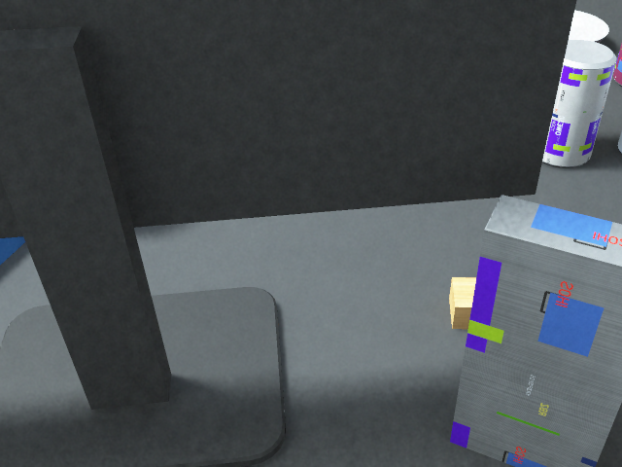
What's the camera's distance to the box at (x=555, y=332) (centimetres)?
~36.5 centimetres
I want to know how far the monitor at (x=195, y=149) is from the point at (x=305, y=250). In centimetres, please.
~25.6 centimetres
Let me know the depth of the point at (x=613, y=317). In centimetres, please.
~34.1 centimetres
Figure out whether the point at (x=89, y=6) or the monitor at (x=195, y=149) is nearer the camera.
the point at (x=89, y=6)
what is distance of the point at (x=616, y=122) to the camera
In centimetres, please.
~79.8 centimetres
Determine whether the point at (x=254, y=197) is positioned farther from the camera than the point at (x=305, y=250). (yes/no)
no
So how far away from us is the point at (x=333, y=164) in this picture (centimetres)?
~40.9 centimetres
